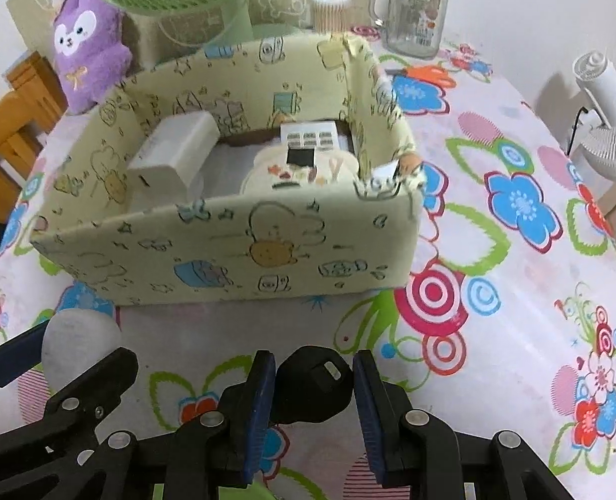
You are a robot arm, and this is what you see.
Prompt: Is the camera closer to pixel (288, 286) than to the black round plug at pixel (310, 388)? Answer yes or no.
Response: No.

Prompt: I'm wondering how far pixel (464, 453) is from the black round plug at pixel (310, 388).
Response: 6.7 centimeters.

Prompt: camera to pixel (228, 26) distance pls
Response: 30.9 centimeters.

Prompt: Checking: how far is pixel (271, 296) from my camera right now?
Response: 17.8 centimeters.

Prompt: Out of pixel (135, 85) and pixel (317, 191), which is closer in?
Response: Pixel (317, 191).

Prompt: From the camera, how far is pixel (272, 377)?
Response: 10.5 centimeters.

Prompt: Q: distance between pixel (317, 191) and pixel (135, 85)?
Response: 19.6 centimeters.

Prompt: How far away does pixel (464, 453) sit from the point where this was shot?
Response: 6.0 centimeters.

